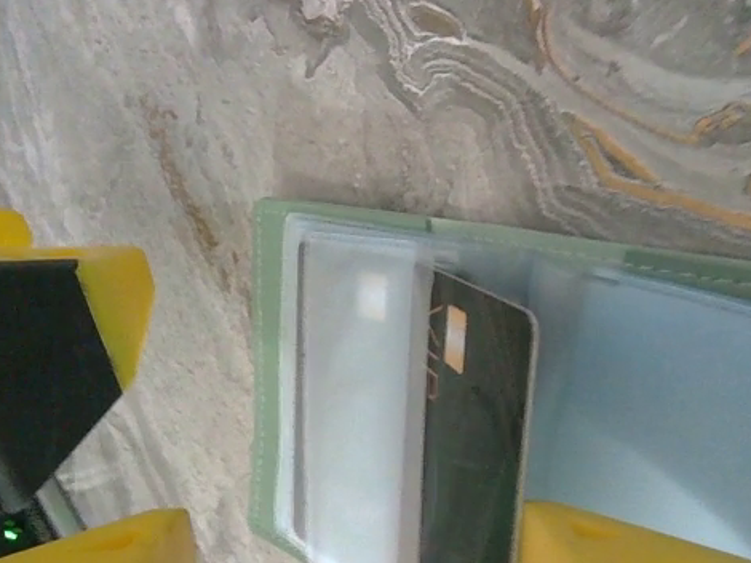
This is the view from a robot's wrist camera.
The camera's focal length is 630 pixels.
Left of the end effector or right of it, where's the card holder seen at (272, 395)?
That's left.
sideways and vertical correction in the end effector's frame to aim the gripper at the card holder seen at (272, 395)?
The gripper should go 2.3 centimeters to the left and 3.8 centimeters down.
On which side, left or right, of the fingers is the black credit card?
Looks like right.
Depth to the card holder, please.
About 19.4 centimeters from the camera.
